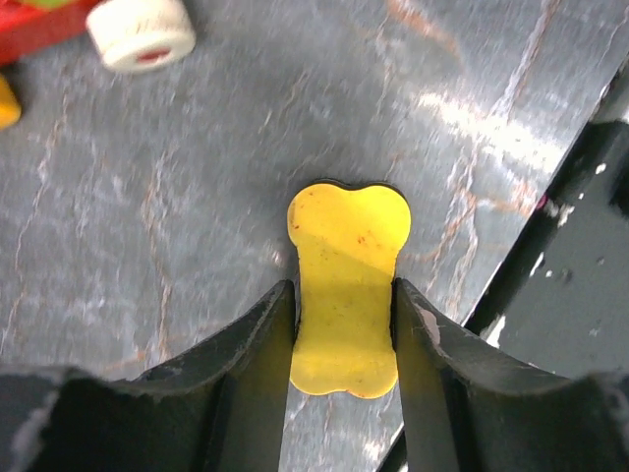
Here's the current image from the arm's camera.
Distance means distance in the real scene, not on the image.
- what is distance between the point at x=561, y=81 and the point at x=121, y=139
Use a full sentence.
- As the crow flies, the point at x=561, y=81 to the point at x=121, y=139 is 147 millimetres.
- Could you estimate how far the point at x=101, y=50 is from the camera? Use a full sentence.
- The point at x=101, y=50 has a depth from the camera of 122 millimetres.
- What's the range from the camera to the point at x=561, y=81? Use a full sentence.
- The z-distance from the camera to the point at x=561, y=81 is 129 millimetres.
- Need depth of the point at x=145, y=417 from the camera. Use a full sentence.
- The picture puts the point at x=145, y=417 at a depth of 46 millimetres.
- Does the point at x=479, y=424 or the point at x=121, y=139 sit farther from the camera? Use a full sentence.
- Of the point at x=479, y=424 and the point at x=121, y=139, the one sitting further away is the point at x=121, y=139.
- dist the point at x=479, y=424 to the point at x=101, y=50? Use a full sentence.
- Going straight from the point at x=479, y=424 to the point at x=101, y=50 covers 130 millimetres.
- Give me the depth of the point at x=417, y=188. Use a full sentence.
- The picture puts the point at x=417, y=188 at a depth of 143 millimetres.
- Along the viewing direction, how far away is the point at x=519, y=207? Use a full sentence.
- The camera sees the point at x=519, y=207 at a depth of 140 millimetres.
